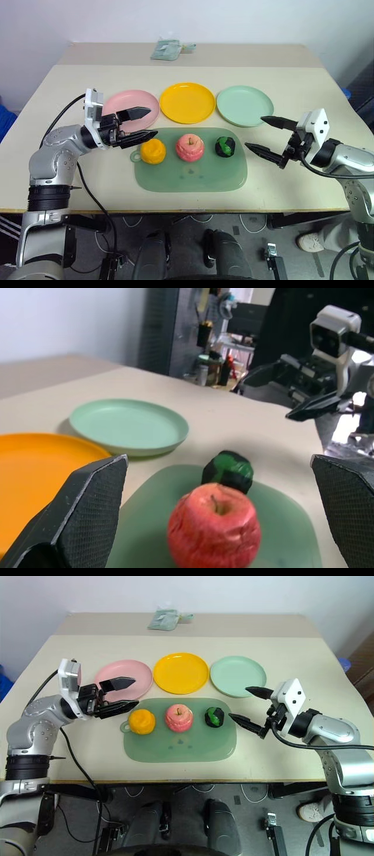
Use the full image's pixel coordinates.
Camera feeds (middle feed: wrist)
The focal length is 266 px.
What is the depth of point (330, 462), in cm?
8.7
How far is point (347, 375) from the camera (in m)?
0.31
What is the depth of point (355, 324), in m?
0.27
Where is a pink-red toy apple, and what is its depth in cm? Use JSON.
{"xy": [213, 532], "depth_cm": 18.7}
